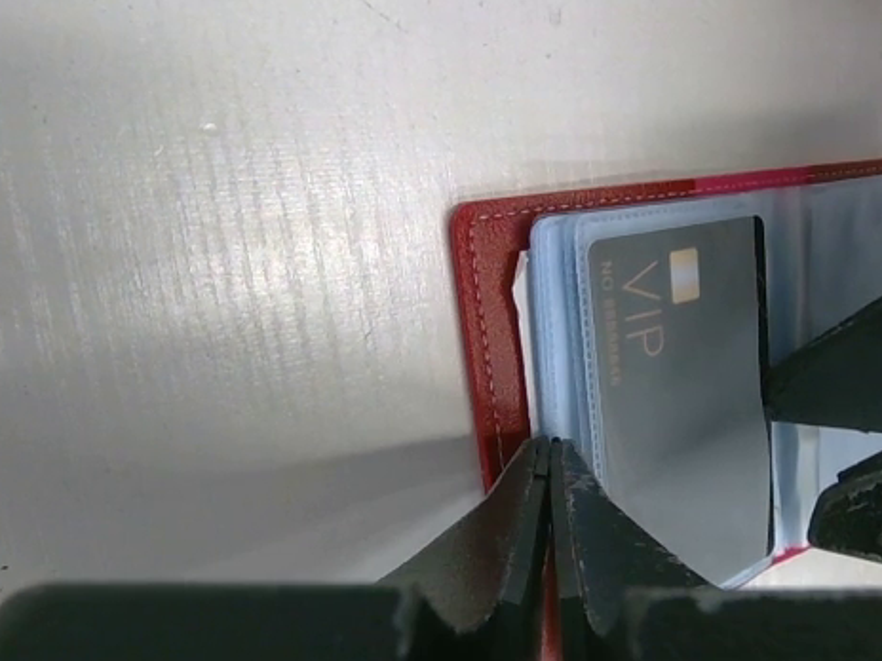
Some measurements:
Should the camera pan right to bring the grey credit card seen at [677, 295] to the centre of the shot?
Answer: yes
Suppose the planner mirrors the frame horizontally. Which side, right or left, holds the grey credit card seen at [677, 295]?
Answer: left
